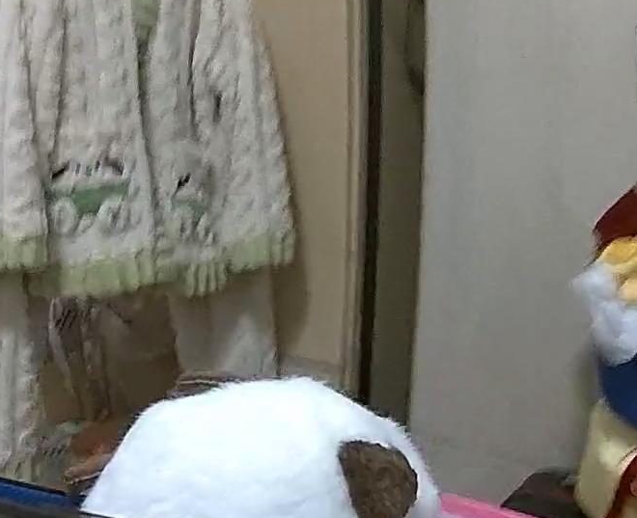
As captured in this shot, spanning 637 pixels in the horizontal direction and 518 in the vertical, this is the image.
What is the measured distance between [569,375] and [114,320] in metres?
0.937

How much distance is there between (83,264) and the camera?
3.175ft

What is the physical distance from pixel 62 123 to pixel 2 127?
92 mm

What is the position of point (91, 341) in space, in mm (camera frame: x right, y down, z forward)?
(-501, 177, 1531)

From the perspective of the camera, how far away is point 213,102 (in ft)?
3.737

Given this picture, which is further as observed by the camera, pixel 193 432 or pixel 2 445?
pixel 2 445

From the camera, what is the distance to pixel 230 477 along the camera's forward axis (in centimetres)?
12.2

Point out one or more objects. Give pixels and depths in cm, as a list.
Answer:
- knitted cardigan (113, 117): 97.9 cm

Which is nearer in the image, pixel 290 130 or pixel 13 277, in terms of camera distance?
pixel 13 277

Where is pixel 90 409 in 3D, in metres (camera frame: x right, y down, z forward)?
(-0.503, 0.326, 1.509)

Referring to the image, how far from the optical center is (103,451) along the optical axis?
117.3 cm

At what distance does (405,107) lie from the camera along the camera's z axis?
127.3 cm

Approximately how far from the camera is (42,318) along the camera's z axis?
1.046 meters

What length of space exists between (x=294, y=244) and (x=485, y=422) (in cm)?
47.2

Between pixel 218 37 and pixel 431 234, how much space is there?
0.459 metres

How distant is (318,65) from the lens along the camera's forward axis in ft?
4.005

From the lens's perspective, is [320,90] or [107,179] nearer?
[107,179]

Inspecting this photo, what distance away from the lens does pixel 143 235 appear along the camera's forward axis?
1.022 metres
